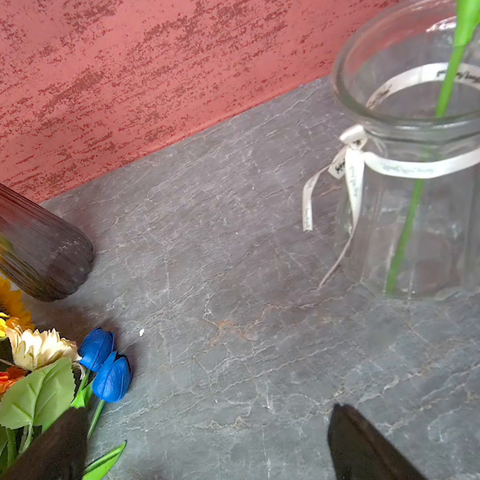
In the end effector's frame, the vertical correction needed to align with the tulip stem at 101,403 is 181 mm down.
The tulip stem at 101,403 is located 257 mm from the end effector's fingertips.
